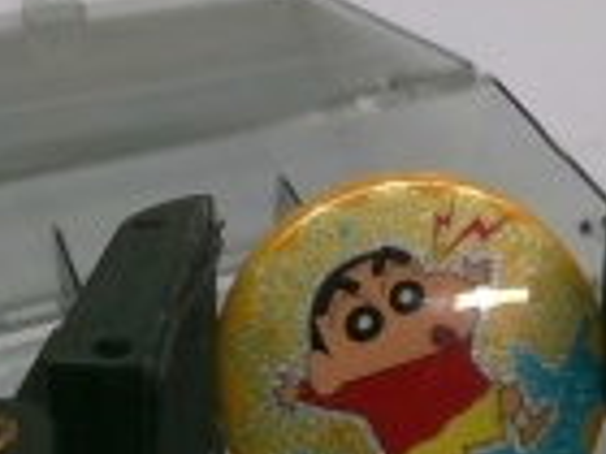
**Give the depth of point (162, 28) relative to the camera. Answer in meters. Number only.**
0.328

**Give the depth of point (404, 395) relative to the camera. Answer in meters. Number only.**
0.089

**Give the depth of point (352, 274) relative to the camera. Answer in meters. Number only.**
0.092

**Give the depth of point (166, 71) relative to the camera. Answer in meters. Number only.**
0.310

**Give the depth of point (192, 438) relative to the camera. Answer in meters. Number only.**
0.083

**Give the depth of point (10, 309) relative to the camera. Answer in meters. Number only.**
0.231

